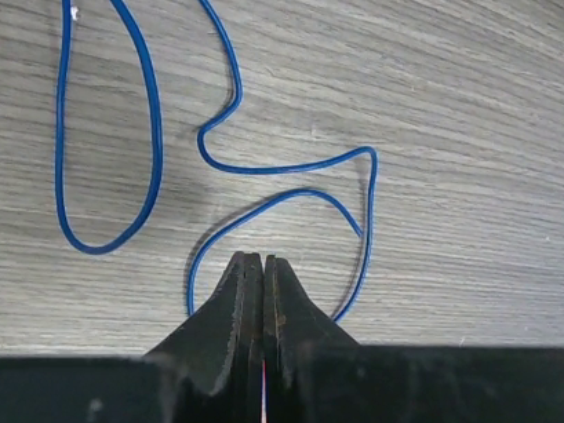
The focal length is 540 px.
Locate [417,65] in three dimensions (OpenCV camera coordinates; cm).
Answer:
(4.6, -4.9, 18.2)

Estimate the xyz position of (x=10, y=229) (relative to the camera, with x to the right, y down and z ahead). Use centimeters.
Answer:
(-7.3, 0.5, 14.4)

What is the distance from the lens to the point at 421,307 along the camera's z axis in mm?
228

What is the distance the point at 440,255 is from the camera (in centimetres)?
22.2

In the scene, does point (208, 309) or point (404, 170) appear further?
point (404, 170)

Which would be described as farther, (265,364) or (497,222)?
(497,222)

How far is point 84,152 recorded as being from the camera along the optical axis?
0.477 ft

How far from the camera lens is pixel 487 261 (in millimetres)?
236

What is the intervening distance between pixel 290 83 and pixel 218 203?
0.043 m

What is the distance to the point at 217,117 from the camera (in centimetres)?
15.7

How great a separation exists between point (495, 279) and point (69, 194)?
18.4cm

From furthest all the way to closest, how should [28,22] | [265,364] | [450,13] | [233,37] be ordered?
1. [450,13]
2. [233,37]
3. [28,22]
4. [265,364]

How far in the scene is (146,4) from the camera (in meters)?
0.138

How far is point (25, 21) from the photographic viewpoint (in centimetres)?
12.8

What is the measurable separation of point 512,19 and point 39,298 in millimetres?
183

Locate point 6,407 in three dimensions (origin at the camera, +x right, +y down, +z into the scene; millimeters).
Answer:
(-16, 12, 32)

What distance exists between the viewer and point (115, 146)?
149 millimetres

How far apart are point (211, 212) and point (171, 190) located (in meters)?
0.015

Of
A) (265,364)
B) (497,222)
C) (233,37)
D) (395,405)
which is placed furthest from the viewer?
(497,222)

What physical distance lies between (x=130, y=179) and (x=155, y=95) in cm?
2.5

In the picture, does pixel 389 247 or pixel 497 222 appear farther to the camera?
pixel 497 222

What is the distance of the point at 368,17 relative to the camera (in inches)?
6.60

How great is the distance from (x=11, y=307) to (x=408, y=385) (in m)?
0.147
